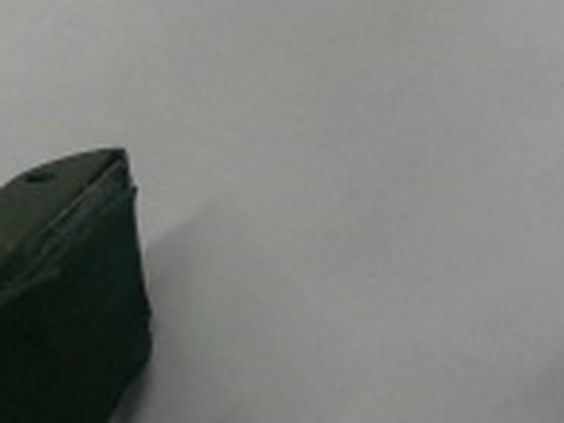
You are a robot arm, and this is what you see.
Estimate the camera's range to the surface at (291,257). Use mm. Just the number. 110
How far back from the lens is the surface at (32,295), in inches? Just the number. 3.0
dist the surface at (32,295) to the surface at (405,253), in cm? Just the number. 4.9
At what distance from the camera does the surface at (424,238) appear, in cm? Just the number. 10.8
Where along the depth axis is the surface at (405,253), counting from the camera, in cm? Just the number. 10.8
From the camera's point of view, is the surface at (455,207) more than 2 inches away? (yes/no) Yes.
